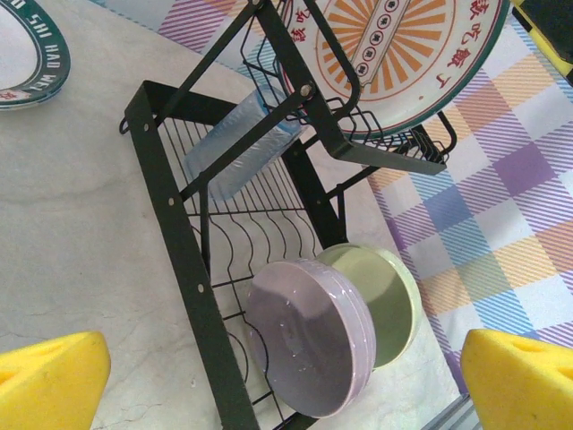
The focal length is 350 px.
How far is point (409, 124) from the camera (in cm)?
27.8
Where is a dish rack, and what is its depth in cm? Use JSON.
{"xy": [183, 233], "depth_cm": 34.8}
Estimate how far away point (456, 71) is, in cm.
26.2
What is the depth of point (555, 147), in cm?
71.3
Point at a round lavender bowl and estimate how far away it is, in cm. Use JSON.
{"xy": [309, 344], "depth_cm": 38.4}
